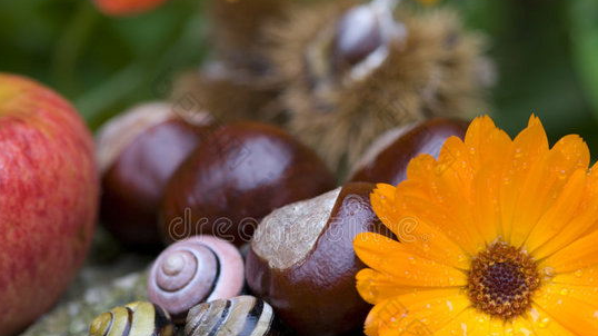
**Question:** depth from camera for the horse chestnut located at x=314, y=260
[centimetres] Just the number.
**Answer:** 18.7

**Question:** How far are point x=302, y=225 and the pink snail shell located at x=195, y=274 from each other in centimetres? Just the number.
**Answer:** 2.3

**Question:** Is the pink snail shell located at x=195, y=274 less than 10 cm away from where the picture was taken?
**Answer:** No.

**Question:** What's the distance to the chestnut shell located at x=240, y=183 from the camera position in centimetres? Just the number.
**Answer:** 21.1

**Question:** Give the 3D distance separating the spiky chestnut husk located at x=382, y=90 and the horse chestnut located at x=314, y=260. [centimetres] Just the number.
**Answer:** 8.3

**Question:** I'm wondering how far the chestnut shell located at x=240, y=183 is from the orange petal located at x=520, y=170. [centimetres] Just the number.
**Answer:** 5.8

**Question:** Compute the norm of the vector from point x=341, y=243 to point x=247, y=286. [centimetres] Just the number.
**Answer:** 2.5

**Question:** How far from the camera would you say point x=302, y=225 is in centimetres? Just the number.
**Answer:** 19.1

